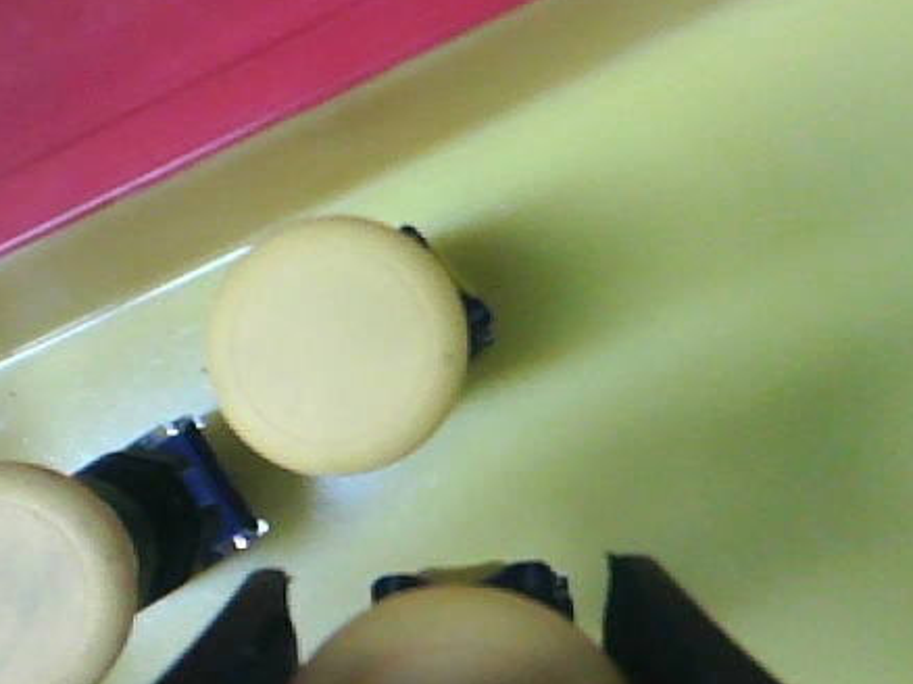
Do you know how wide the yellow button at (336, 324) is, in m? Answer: 0.038 m
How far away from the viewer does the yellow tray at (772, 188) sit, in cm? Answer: 22.1 cm
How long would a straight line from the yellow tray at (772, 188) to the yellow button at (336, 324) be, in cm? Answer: 11.6 cm
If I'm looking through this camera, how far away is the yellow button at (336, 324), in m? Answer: 0.149 m
